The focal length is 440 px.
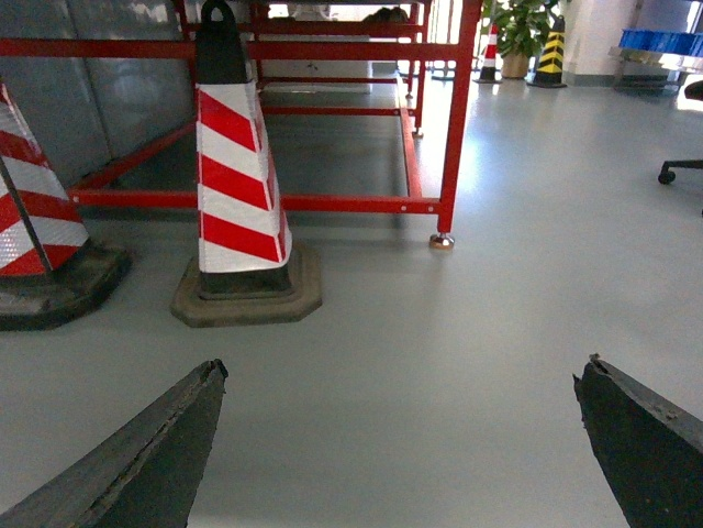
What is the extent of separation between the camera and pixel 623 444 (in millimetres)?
83

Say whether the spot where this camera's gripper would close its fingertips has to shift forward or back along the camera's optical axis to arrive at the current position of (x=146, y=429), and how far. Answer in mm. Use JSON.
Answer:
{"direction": "back", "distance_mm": 24}

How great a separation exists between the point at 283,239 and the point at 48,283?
570 millimetres

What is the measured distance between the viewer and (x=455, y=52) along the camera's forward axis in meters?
1.085

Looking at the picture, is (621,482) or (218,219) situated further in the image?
(218,219)

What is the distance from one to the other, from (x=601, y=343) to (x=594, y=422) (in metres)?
1.040

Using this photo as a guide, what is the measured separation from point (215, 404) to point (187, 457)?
1.5 cm

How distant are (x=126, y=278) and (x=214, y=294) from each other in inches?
12.98

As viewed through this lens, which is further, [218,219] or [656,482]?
[218,219]

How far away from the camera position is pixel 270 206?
101.0 centimetres

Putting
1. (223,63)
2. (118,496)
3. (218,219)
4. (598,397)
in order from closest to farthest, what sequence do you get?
1. (118,496)
2. (598,397)
3. (223,63)
4. (218,219)

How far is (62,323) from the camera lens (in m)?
1.041

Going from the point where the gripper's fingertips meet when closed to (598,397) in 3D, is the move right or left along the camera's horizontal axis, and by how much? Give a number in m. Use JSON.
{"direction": "right", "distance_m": 0.040}

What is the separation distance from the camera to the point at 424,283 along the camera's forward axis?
47.48 inches

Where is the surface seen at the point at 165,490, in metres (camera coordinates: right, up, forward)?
(-0.035, -0.039, 0.080)

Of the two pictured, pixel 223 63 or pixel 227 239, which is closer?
pixel 223 63

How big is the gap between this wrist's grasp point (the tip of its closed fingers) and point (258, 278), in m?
1.006

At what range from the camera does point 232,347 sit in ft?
3.219

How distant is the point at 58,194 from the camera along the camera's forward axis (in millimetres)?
1089

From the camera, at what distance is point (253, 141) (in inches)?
37.38

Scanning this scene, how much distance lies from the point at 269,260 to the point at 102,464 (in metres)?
1.005

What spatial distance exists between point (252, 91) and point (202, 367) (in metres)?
0.946

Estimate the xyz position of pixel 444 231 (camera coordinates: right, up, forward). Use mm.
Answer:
(264, 130, 1374)

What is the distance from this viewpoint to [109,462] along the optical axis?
70 millimetres

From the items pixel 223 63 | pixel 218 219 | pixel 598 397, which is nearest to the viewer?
pixel 598 397

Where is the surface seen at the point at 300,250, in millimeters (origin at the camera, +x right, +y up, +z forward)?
(-168, 66, 1264)

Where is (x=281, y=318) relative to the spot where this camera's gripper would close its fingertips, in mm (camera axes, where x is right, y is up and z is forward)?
(-194, -84, 952)
